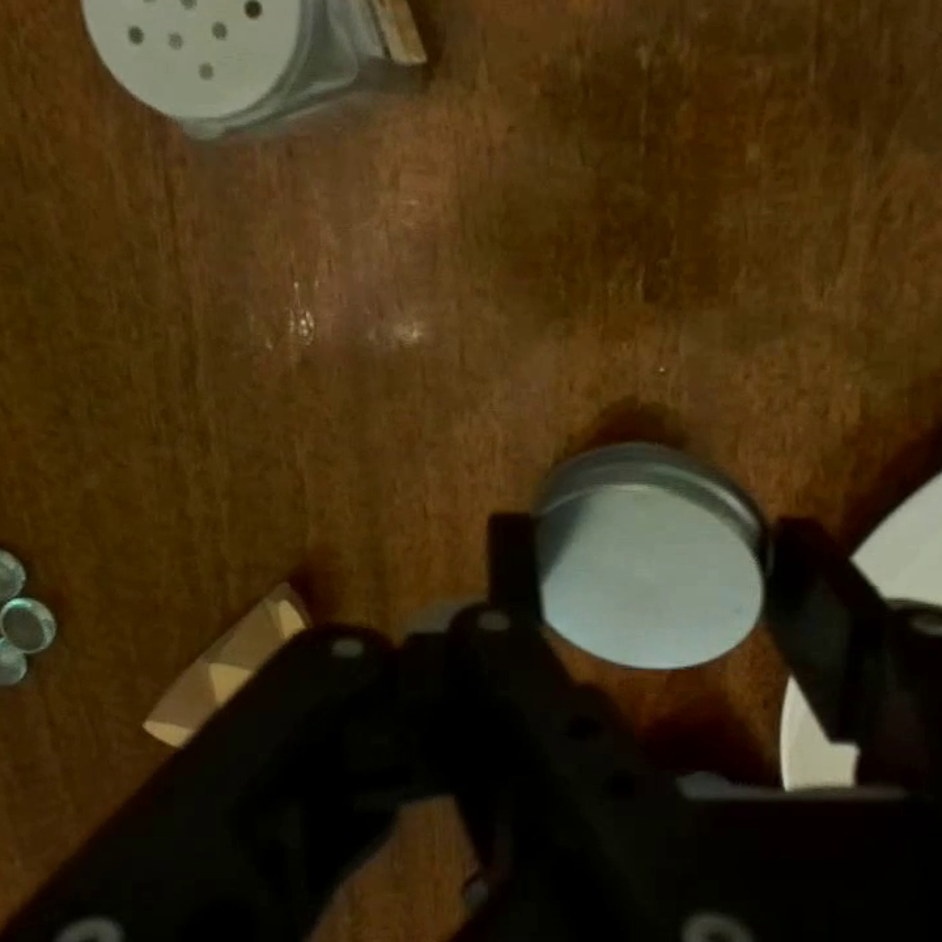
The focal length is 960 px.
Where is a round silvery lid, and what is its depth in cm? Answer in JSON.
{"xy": [650, 576], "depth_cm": 16.4}
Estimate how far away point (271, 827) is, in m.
0.092
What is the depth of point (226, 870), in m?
0.084
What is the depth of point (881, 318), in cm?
27.6
